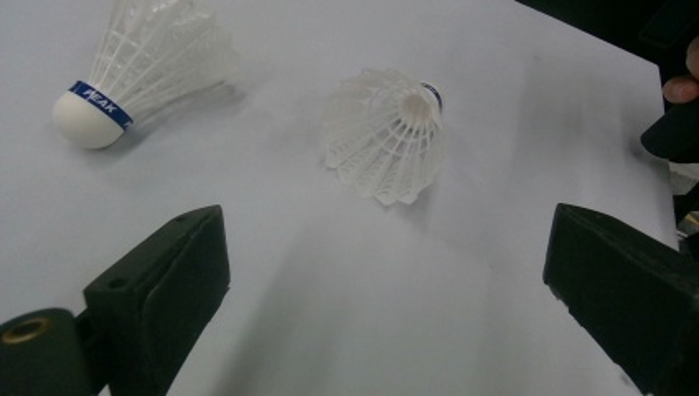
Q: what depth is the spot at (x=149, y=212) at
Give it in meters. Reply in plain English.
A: 0.154 m from the camera.
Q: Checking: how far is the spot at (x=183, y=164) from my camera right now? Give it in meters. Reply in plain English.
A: Close to 0.170 m.
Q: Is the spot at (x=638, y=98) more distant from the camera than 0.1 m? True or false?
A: True.
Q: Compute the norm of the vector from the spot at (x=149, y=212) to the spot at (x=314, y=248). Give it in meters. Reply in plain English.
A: They're about 0.073 m apart.
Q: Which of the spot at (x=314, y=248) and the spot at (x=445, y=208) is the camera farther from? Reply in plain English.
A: The spot at (x=445, y=208), I'd say.
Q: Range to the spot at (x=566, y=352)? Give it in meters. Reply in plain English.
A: Approximately 0.160 m.
